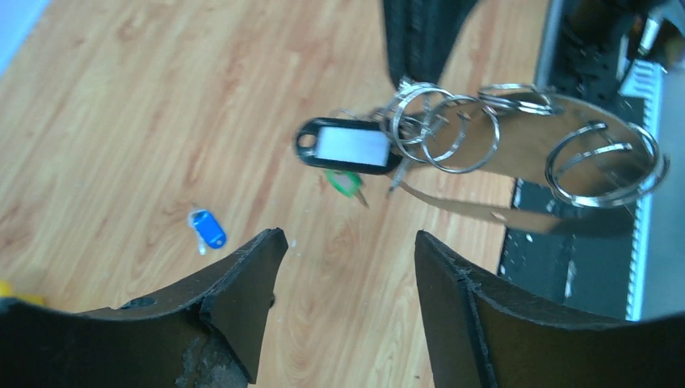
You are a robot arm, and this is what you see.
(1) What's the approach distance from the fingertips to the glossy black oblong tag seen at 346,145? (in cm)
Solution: 2.0 cm.
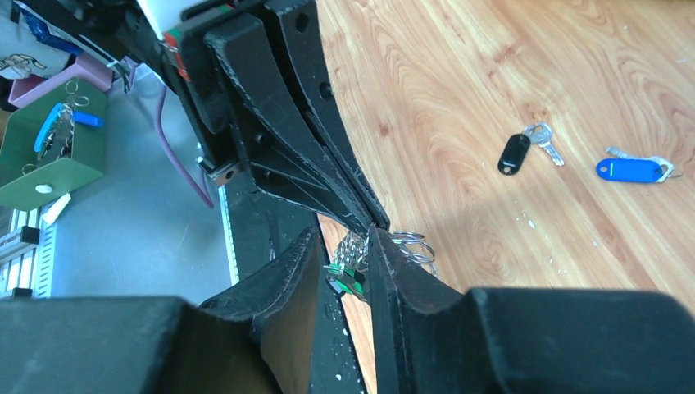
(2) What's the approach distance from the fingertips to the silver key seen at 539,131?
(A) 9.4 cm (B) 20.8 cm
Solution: B
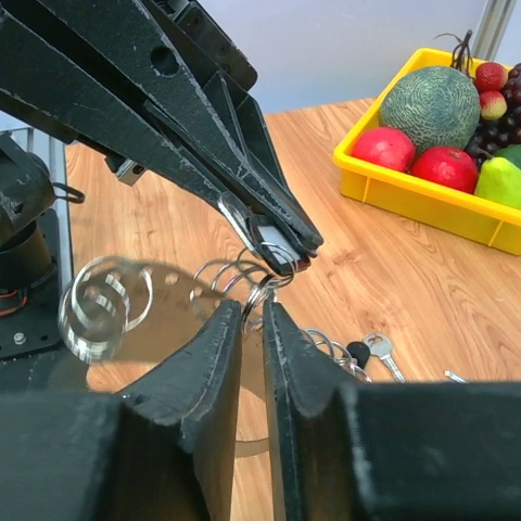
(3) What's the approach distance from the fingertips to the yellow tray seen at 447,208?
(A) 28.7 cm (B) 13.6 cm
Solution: A
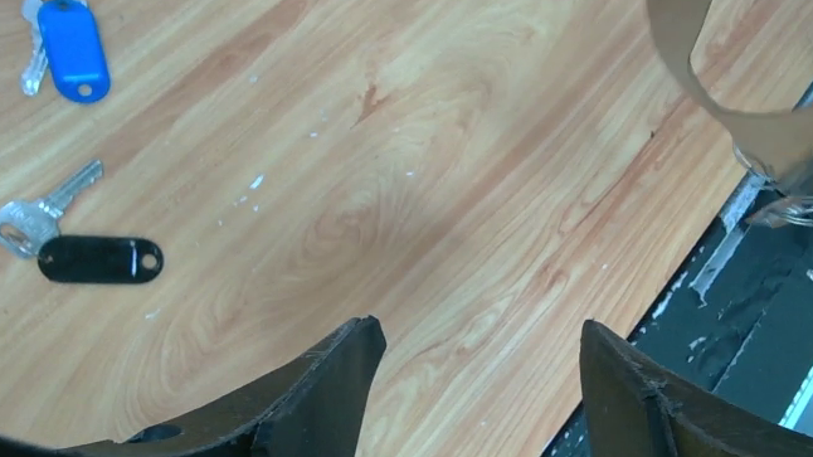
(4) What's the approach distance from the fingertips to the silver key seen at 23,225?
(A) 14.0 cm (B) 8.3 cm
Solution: B
